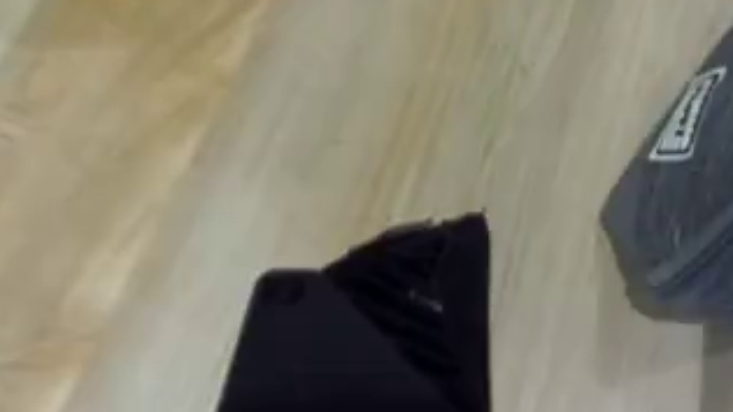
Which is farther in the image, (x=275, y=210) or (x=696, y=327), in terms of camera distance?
(x=275, y=210)

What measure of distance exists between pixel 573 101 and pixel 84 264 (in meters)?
0.198

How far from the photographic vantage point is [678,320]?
0.306 metres

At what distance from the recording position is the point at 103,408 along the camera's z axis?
1.043ft

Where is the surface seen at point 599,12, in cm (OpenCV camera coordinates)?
(9.9, -8.2, 34.9)

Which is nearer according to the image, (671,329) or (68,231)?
(671,329)

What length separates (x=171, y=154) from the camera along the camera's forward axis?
347mm

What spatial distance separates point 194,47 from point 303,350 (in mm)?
257

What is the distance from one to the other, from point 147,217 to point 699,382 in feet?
0.709

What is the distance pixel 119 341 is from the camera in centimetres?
32.5

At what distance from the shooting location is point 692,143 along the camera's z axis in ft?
0.897

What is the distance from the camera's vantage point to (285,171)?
0.340 metres

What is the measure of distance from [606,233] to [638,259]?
30mm

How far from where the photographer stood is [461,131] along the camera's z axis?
33.8cm

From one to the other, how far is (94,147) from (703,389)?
25.1cm

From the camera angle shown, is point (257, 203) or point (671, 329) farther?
point (257, 203)

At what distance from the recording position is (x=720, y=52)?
0.298 metres

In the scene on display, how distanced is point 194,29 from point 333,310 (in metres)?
0.256

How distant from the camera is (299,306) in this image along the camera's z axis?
135 mm

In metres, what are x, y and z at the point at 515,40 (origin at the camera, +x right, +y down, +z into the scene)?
(0.063, -0.069, 0.348)

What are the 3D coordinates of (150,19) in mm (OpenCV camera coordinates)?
(-88, -78, 367)

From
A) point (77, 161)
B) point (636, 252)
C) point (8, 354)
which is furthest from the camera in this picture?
point (77, 161)

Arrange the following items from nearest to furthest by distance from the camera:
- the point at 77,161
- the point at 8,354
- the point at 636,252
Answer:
1. the point at 636,252
2. the point at 8,354
3. the point at 77,161
